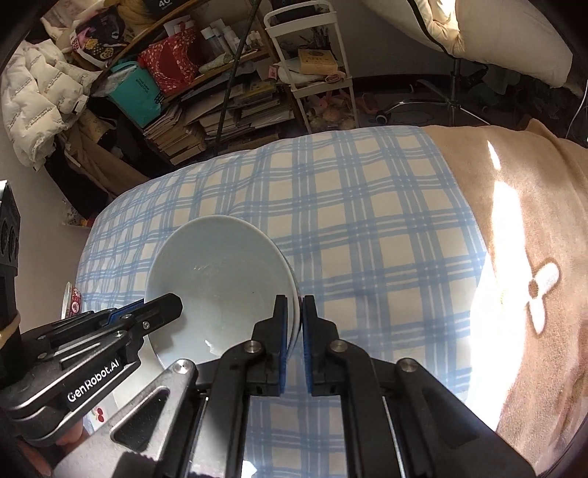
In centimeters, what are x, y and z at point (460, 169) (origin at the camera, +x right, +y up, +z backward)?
(19.5, 8.7, -20.2)

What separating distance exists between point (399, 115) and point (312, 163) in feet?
2.618

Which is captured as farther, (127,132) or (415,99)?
(127,132)

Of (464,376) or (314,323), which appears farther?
(464,376)

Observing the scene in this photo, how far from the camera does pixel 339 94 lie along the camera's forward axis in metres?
0.835

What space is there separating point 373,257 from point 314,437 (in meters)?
0.170

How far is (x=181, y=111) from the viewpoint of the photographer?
771 mm

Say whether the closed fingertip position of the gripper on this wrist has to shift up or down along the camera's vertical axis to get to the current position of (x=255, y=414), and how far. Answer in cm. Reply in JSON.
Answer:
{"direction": "down", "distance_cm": 12.3}

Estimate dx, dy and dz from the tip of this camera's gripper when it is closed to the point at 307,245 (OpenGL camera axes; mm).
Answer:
(12, 35, -91)

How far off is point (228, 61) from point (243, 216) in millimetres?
733

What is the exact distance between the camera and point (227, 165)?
312mm

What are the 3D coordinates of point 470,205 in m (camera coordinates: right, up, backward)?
(0.181, 0.039, -0.179)

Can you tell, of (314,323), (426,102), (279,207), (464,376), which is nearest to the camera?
(314,323)

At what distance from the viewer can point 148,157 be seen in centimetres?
92.3

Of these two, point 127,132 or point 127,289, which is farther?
point 127,132

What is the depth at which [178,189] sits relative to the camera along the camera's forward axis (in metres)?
0.326

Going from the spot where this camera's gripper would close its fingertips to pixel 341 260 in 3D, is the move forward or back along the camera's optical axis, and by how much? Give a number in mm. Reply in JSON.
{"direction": "forward", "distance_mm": 71}

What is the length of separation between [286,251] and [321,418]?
16.2 cm

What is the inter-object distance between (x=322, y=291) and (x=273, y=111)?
0.875m

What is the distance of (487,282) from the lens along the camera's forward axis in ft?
0.468

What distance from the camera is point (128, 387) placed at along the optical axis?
8.06 inches

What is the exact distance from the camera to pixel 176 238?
0.444ft

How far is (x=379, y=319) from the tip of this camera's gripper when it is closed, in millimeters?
81

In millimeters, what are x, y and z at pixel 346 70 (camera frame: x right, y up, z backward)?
(154, 508, -510)

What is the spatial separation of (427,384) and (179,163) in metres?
1.176

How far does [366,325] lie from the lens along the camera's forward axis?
0.552 feet

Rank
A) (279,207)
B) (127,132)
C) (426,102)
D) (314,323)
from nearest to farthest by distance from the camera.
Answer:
(314,323)
(279,207)
(426,102)
(127,132)
